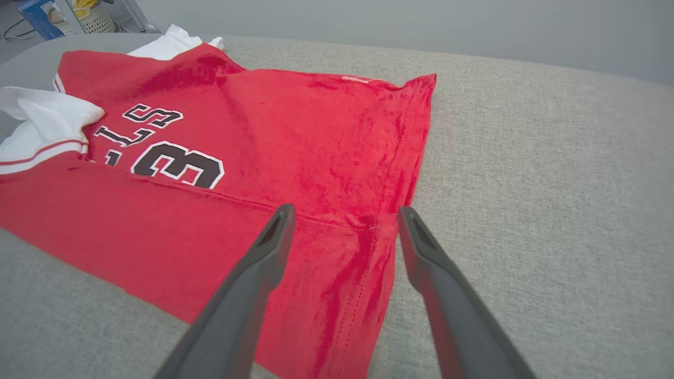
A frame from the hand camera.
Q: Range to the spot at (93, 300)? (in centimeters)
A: 16.8
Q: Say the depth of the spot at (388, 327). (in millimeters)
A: 143
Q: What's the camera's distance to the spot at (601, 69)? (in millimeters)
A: 393
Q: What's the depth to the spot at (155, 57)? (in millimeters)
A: 313
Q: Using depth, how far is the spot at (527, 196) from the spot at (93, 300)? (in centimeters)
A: 30.6
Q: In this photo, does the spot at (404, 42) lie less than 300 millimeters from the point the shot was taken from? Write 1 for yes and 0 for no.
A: 0
